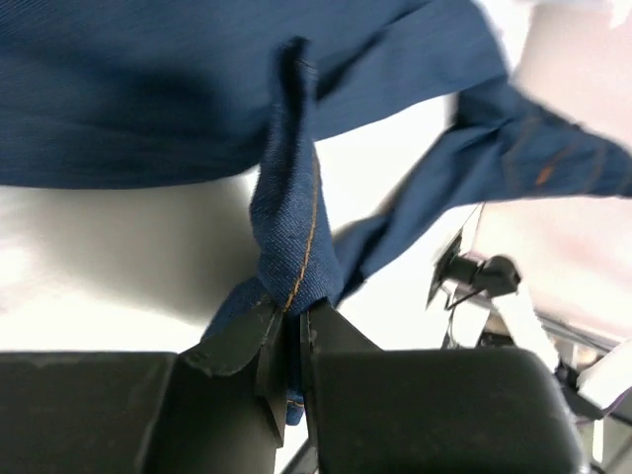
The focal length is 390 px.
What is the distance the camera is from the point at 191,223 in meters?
0.20

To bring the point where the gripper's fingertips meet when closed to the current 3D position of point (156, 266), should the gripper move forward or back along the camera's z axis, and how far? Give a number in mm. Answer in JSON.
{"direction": "forward", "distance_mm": 40}

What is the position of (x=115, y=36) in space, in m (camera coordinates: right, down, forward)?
(-0.070, -0.074, 0.137)

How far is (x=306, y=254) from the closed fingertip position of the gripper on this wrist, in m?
0.04

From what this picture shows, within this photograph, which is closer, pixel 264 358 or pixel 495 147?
pixel 264 358

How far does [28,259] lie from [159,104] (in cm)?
7.9

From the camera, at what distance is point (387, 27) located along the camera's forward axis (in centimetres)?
29.7

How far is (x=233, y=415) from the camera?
0.05 meters

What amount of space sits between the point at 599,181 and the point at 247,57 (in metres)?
0.63

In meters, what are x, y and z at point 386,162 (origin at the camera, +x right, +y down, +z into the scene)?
(0.081, -0.083, 0.400)

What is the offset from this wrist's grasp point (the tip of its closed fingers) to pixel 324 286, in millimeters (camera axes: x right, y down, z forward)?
(9, -4, -37)

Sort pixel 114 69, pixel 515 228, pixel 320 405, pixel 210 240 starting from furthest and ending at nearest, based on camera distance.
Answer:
1. pixel 515 228
2. pixel 210 240
3. pixel 114 69
4. pixel 320 405

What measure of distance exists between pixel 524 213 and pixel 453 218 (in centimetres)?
35.0

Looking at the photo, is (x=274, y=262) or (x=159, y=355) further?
(x=274, y=262)

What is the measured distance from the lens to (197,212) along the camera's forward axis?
202mm

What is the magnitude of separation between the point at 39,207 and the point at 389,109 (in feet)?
0.92

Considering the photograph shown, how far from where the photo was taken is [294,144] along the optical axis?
0.13 metres

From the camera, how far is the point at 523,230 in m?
1.02

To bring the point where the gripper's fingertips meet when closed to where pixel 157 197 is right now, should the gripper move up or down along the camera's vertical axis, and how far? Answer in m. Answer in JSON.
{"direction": "up", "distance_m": 0.037}

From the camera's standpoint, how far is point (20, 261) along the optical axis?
0.14 meters

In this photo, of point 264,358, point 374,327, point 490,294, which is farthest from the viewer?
point 490,294

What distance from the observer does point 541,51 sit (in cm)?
86.0

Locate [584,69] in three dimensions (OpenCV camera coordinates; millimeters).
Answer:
(605, -380, 836)

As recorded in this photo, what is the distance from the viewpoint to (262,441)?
68mm

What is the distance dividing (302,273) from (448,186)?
1.501 feet

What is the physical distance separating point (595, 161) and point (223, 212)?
24.28 inches

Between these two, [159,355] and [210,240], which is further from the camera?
[210,240]
